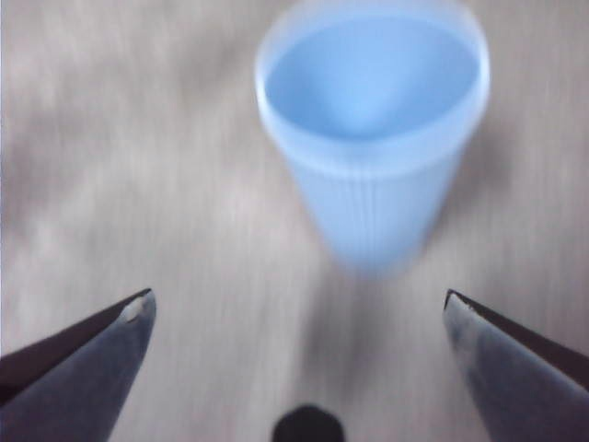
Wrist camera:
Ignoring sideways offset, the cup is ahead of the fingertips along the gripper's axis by 0.083 m.
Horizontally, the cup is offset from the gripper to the right.
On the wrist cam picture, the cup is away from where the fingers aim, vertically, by 0.060 m up.
